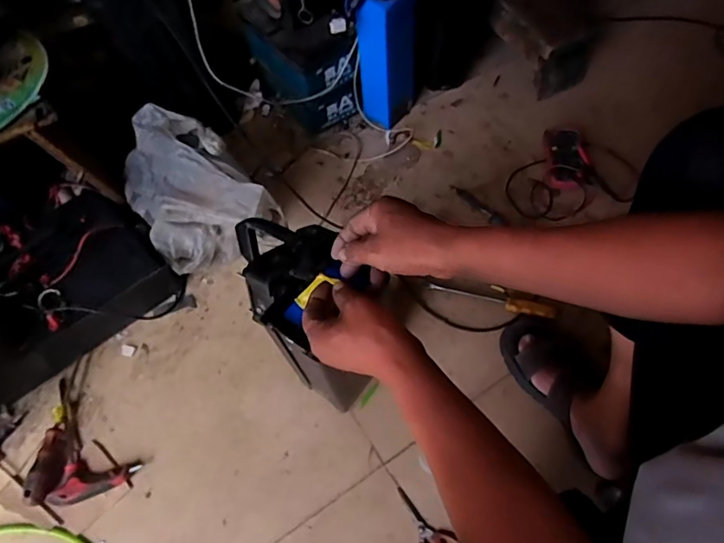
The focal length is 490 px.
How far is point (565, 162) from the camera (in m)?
0.981
